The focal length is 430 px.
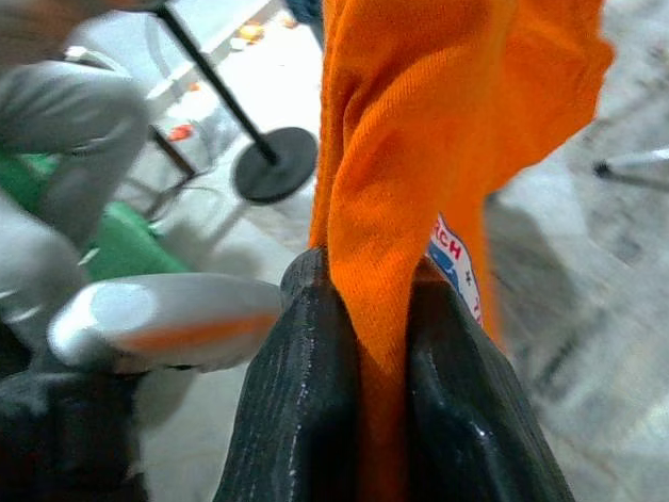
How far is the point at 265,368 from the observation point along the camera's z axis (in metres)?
0.059

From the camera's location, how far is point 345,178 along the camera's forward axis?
0.068m

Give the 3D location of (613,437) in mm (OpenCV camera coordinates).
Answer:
(469, 314, 730)

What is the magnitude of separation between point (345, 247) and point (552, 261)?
95.0 centimetres

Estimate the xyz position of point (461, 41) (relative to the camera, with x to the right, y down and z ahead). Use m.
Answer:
(0.021, -0.034, 0.070)

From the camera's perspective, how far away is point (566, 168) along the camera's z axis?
99.0 cm

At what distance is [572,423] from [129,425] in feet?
2.427

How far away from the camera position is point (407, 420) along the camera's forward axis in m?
0.061

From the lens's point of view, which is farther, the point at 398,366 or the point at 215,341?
the point at 215,341

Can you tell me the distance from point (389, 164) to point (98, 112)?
924mm

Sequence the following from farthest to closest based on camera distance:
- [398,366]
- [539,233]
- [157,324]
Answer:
1. [539,233]
2. [157,324]
3. [398,366]

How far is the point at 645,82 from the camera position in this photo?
1.045m

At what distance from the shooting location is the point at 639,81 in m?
1.051

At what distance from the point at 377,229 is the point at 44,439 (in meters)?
0.302

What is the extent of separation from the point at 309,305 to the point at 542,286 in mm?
931

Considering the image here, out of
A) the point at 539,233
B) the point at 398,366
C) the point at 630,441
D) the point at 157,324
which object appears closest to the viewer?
the point at 398,366

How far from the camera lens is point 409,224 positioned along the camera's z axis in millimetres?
66

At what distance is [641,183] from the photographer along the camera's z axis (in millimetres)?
916

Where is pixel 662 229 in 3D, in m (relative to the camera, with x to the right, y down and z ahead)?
(0.654, -0.043, 0.861)

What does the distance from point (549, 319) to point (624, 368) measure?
14.6 cm

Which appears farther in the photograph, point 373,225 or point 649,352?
point 649,352

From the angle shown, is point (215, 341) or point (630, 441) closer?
point (215, 341)

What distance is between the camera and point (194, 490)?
3.023 ft
